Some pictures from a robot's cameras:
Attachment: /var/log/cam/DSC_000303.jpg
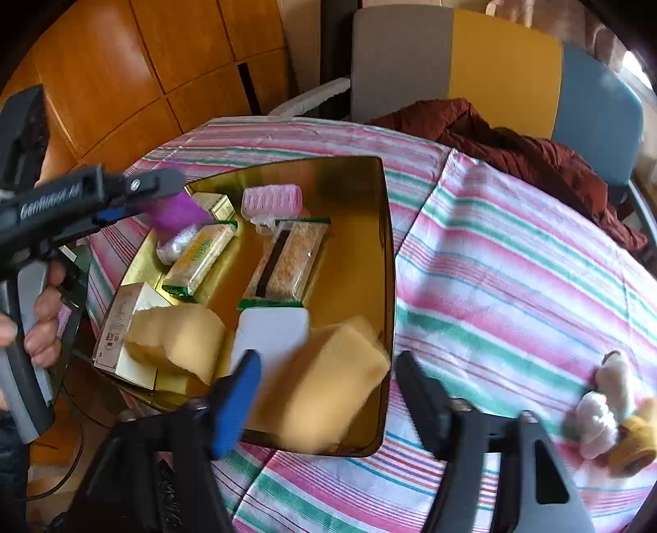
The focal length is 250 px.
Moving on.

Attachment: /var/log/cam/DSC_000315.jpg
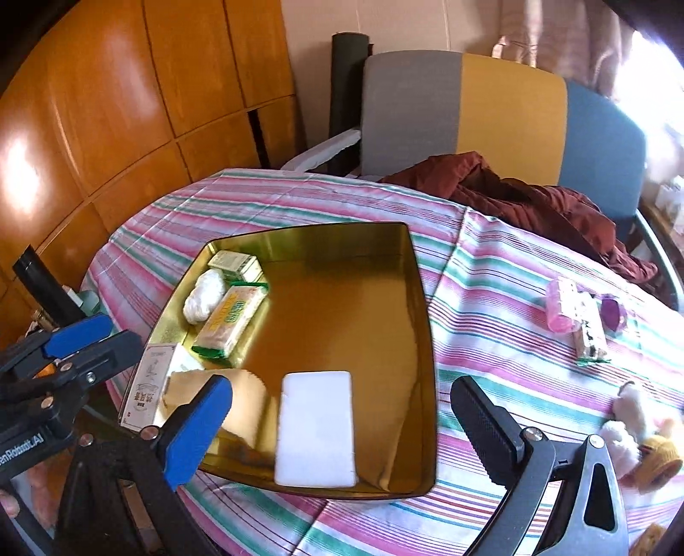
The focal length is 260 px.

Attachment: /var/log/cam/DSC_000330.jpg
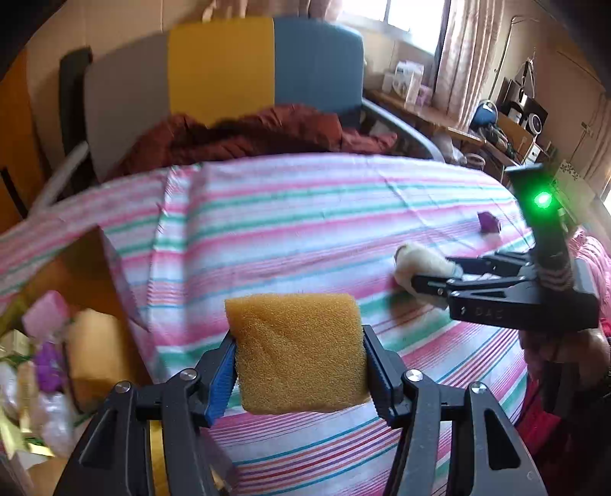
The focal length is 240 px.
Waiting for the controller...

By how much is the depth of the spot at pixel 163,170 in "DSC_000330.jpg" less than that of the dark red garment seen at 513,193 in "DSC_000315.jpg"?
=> 0.106 meters
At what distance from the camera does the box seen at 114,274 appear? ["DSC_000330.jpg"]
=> 0.153 meters
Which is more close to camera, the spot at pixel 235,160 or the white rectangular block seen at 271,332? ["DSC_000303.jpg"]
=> the white rectangular block seen at 271,332
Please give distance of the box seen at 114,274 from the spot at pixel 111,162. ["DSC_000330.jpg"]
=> 0.847 meters
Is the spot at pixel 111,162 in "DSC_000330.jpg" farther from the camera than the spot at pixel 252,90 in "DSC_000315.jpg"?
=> no
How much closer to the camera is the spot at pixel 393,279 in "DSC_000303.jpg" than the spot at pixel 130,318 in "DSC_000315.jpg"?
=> 0.166 meters
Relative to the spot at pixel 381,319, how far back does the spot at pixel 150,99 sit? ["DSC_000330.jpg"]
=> 0.323 meters
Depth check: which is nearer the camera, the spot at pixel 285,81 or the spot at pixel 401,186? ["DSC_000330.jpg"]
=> the spot at pixel 401,186
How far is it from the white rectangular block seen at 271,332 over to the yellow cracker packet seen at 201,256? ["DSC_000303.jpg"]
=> 0.133 meters
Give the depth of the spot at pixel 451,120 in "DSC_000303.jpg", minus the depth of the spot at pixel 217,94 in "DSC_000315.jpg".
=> -0.339 meters
